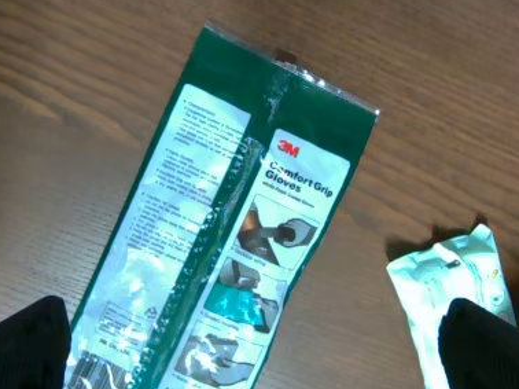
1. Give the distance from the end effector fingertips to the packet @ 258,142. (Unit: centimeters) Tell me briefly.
Roughly 21.7 centimetres.
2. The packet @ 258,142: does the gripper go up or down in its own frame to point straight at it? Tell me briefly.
It's down in the gripper's frame.
